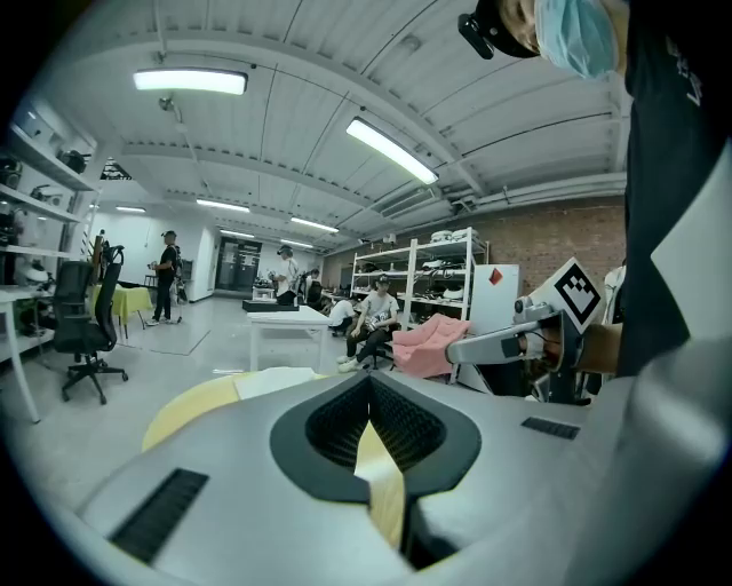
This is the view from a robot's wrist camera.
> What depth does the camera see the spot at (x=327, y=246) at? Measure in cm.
approx. 596.8 centimetres
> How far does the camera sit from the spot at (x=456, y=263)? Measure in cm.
approx. 246.9 centimetres
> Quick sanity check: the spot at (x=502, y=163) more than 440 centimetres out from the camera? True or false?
false
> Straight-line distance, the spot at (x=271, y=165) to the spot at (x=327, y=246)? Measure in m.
approx. 3.605 metres
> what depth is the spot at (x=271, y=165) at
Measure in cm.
approx. 243.8 centimetres
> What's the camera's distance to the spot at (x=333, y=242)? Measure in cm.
approx. 591.1 centimetres
